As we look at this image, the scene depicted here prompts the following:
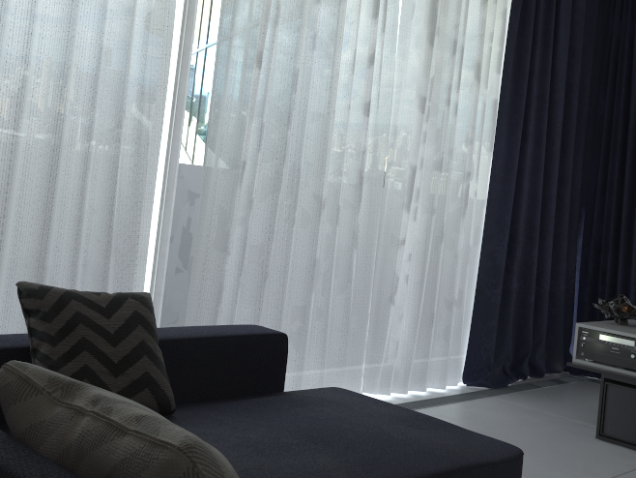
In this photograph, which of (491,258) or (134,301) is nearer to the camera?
(134,301)

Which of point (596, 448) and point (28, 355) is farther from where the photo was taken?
point (596, 448)

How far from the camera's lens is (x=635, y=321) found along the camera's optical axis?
14.8 feet

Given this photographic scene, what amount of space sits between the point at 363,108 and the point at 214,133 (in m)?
0.88

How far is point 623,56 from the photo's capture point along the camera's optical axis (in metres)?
5.51

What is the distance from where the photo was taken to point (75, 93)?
3.09 metres

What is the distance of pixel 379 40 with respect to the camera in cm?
407

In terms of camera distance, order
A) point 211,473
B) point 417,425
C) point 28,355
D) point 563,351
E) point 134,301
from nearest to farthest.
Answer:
point 211,473, point 28,355, point 134,301, point 417,425, point 563,351

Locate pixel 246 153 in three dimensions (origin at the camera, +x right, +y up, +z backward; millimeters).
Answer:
(-292, 353, -3507)

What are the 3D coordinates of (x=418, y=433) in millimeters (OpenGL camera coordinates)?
(301, -580, -2623)

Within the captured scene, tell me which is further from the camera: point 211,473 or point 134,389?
point 134,389

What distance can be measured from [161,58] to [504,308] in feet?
9.03

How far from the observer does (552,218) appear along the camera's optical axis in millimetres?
5289

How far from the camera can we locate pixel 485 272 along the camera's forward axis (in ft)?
16.2

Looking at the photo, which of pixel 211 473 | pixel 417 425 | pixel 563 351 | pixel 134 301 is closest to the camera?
pixel 211 473

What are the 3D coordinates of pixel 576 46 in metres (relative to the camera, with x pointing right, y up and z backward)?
(1.66, 1.23, -5.36)

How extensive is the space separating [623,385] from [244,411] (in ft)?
6.95

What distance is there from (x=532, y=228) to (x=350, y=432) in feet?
9.82

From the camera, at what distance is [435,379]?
471cm

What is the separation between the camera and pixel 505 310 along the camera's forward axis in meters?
5.13

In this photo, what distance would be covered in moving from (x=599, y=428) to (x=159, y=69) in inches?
101

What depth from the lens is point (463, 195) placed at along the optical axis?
4.66 metres

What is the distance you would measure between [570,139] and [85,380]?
3.95 metres
